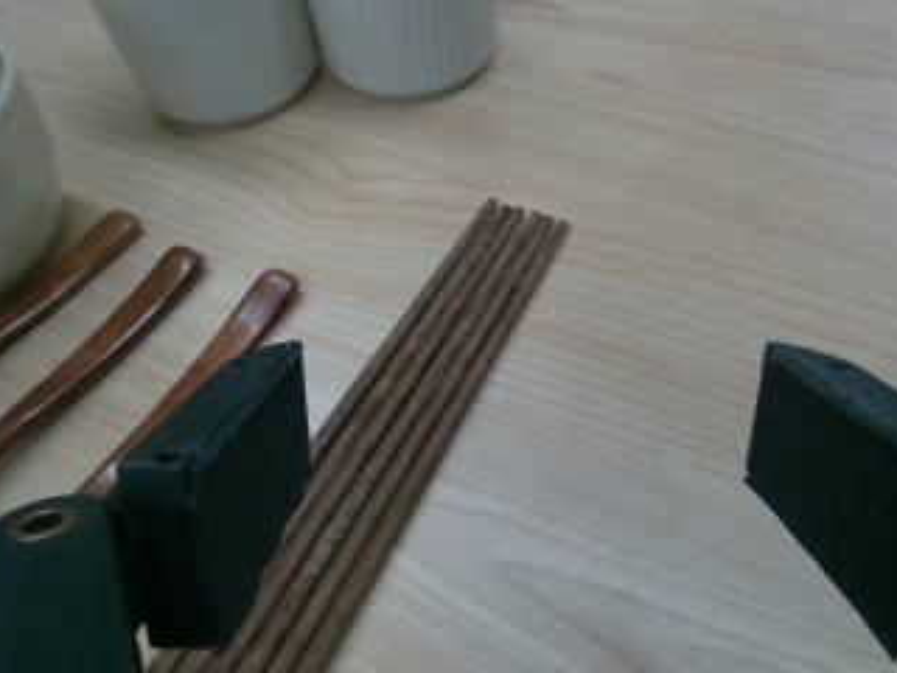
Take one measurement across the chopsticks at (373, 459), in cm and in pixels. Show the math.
Real span ≈ 3.6 cm
Endpoints: (326, 425), (422, 494)
Apparent span = √((422 - 326)² + (494 - 425)²) = 118 px
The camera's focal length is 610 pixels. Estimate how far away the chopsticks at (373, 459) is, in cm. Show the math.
Depth = focal length × real span / apparent span = 610 × 3.6 / 118 = 18.6 cm
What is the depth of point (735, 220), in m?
0.227
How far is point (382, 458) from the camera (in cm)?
17.6
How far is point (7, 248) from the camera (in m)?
0.204
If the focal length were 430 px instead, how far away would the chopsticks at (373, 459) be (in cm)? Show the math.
Depth = focal length × real span / apparent span = 430 × 3.6 / 118 = 13.1 cm
